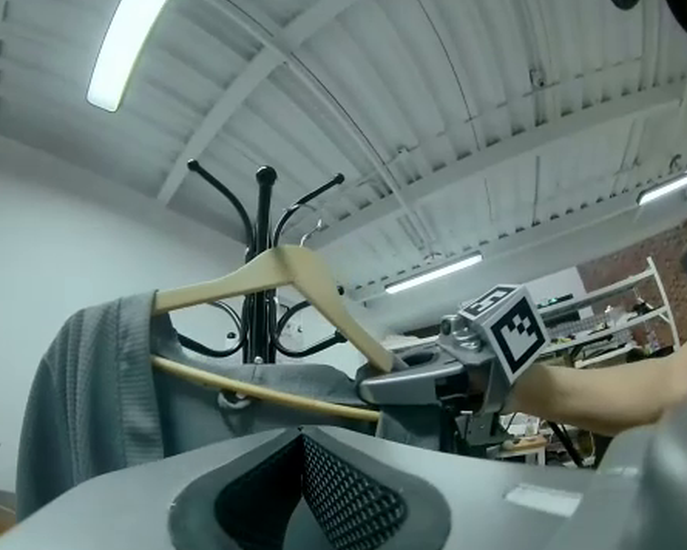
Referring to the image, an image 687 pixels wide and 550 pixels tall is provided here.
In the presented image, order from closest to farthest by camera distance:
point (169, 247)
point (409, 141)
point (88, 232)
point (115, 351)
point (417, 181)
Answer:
point (115, 351) < point (88, 232) < point (169, 247) < point (409, 141) < point (417, 181)

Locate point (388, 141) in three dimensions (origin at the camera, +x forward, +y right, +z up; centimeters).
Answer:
(164.5, 35.2, 97.2)

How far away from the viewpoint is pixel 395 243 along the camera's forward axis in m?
2.770

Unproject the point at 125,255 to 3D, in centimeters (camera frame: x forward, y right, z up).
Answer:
(112.0, -140.0, 17.3)

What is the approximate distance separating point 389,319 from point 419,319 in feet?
1.572

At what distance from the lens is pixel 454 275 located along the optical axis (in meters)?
3.365

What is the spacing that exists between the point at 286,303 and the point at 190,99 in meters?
1.704

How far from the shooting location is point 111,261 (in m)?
1.028

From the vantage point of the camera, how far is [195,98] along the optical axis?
1077 millimetres

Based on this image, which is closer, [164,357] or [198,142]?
[164,357]

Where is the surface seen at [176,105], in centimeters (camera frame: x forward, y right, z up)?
(107.0, -96.1, 110.9)

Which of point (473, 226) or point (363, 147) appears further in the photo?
point (473, 226)

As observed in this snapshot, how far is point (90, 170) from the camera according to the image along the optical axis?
102.5cm

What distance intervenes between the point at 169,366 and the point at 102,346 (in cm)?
6.7

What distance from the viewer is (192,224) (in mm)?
1676

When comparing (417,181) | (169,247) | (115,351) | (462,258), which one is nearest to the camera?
(115,351)

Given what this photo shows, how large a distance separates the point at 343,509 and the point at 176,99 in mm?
1821

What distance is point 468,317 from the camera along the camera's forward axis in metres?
0.233

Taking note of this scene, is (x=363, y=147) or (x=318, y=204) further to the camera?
(x=318, y=204)

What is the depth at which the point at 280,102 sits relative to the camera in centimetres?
127.5

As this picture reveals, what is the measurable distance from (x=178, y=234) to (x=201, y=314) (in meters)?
0.688

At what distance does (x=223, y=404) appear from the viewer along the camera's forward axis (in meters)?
0.166

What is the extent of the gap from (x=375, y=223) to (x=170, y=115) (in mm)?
1828
